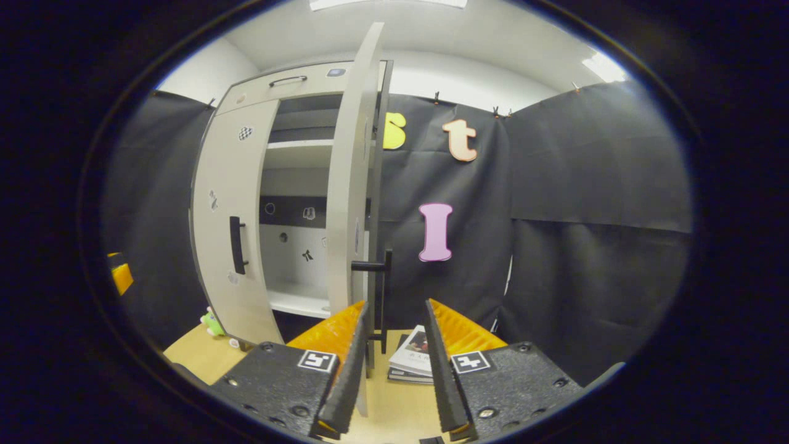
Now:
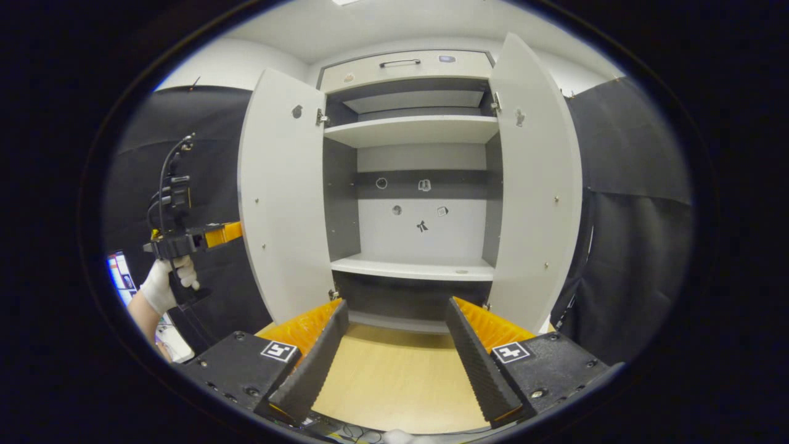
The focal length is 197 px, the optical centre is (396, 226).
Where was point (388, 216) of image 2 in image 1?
[275, 243]
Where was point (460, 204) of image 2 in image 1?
hidden
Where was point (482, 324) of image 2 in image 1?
on the gripper
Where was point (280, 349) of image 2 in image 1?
on the gripper
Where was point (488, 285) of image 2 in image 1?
hidden
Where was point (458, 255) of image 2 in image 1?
hidden
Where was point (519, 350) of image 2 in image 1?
on the gripper
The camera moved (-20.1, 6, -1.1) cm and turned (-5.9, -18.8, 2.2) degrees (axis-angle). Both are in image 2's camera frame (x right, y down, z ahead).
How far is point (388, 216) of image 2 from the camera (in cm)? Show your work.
Match in image 1: (275, 243)
Lens distortion: too large to triangulate
Estimated depth ≈ 81.2 cm
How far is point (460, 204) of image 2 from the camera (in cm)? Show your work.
Match in image 1: hidden, so can't triangulate
Estimated depth ≈ 73.7 cm
